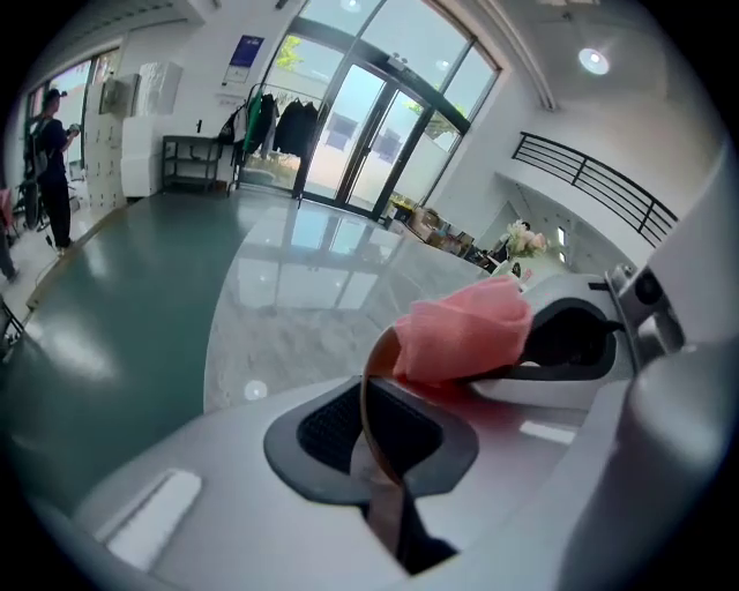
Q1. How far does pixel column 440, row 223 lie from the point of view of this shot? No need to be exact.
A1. ~3.2 m

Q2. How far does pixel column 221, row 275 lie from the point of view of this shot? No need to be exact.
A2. ~1.0 m

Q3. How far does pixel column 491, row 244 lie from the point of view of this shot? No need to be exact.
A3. ~4.6 m

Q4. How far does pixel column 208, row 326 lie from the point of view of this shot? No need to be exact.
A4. ~0.8 m

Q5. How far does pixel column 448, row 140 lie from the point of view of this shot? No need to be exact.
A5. ~2.6 m

